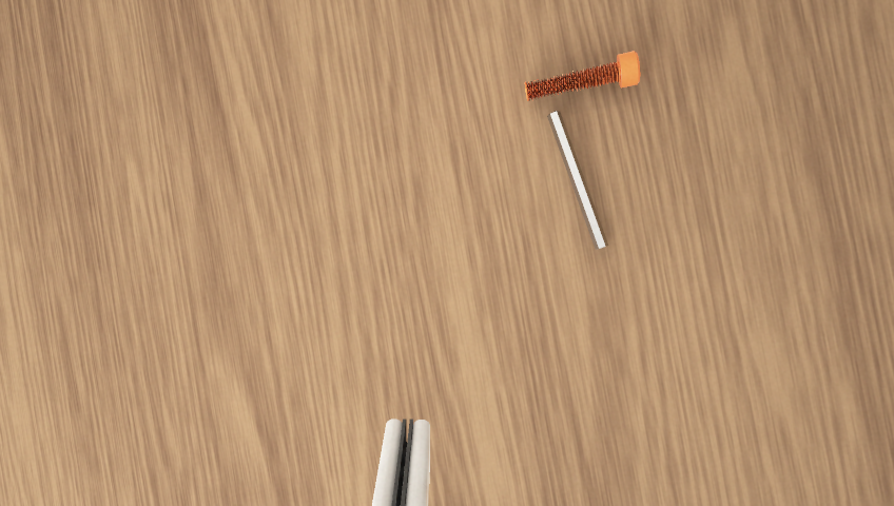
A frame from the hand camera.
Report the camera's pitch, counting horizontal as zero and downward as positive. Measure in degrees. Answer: 75 deg
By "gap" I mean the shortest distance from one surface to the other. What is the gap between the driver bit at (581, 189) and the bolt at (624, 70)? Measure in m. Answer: 0.005 m
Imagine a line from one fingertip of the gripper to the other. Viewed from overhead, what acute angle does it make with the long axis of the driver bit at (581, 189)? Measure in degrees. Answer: 70 deg
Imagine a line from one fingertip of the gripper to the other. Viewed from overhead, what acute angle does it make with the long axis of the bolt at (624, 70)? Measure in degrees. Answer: 9 deg
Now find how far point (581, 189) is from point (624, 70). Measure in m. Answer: 0.047 m
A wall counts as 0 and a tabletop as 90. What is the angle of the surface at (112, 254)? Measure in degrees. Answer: 90 deg
